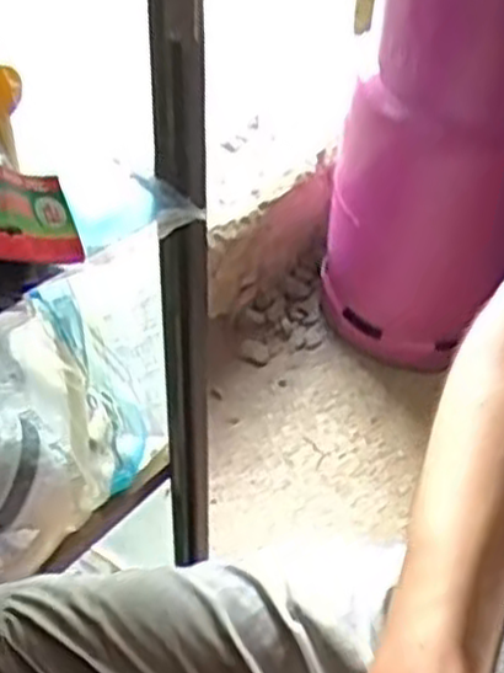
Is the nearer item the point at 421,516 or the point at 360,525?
the point at 421,516

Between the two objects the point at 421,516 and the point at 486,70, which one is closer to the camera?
the point at 421,516

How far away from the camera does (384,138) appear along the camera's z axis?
1311 millimetres

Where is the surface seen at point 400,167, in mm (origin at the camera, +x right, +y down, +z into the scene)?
(199, -224, 1326)

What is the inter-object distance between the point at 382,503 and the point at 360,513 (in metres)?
0.034

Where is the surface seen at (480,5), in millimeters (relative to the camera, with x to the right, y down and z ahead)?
(284, -409, 1253)

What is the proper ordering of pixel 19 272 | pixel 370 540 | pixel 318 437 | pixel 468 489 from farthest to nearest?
pixel 318 437 → pixel 370 540 → pixel 19 272 → pixel 468 489

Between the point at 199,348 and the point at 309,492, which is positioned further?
the point at 309,492

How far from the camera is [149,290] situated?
2.205ft

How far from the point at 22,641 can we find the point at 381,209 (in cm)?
97.3

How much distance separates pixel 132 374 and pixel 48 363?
0.061 metres

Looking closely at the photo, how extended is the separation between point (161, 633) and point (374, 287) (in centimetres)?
94.9

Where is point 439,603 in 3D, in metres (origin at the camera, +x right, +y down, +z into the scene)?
(0.067, 0.095, 0.336)

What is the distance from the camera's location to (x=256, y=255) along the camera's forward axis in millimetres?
1527

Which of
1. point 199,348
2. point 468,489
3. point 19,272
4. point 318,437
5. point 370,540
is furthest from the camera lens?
point 318,437

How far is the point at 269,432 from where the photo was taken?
1.356 m

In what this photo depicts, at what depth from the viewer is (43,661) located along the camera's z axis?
490 millimetres

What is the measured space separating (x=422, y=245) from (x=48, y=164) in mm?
855

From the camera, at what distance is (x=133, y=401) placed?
0.712m

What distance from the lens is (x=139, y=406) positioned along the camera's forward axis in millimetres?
714

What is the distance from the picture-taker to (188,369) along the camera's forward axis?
0.654 meters

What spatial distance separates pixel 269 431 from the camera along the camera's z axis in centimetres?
135.7
